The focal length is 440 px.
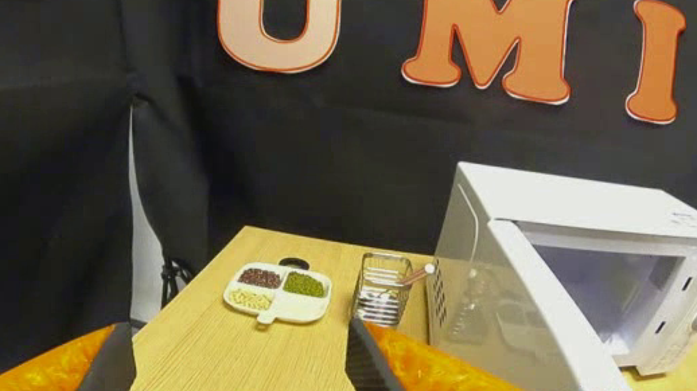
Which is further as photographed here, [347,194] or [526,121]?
[347,194]

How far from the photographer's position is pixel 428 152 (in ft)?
2.972

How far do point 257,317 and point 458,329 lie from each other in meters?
0.268

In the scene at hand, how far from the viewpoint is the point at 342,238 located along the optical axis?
1.019m

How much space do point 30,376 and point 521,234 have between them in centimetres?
42.6

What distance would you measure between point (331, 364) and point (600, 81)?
0.815 m

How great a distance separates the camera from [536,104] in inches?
32.89

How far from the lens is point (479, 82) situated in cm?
83.5

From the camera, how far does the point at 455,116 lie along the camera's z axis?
2.853 ft

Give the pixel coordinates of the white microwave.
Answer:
(591,269)

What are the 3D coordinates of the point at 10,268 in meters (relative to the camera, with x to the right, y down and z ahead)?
(-0.622, 0.181, 0.623)

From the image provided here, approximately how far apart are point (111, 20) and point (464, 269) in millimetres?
976

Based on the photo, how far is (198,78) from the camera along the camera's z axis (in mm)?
963

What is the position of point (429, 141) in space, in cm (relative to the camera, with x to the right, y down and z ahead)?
(17.5, -12.4, 89.7)

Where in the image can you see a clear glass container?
[382, 286]

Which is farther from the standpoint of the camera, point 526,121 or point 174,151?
point 174,151

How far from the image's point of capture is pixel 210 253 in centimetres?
120.5

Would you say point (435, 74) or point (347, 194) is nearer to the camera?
point (435, 74)

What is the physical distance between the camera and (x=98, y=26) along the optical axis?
0.805m
